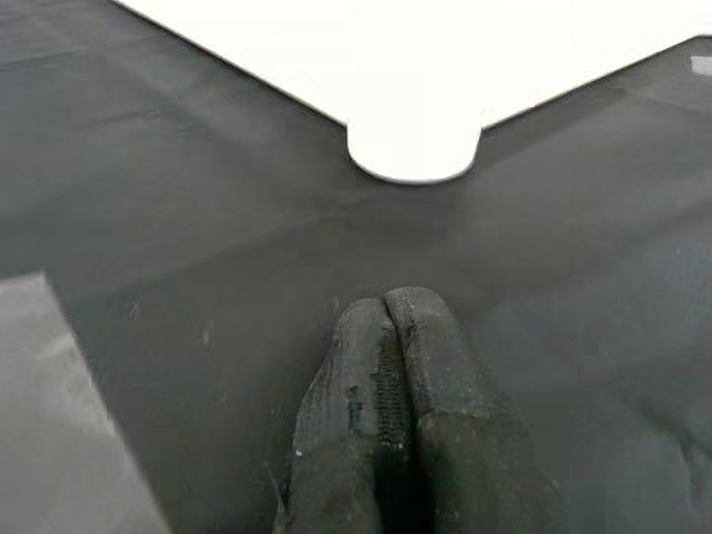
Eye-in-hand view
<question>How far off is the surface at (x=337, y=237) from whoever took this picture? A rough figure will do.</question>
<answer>14cm.</answer>
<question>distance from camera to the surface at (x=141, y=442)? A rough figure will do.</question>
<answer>9cm.</answer>
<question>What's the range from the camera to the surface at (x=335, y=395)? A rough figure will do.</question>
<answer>6cm.</answer>
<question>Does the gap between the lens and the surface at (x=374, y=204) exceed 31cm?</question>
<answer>No.</answer>
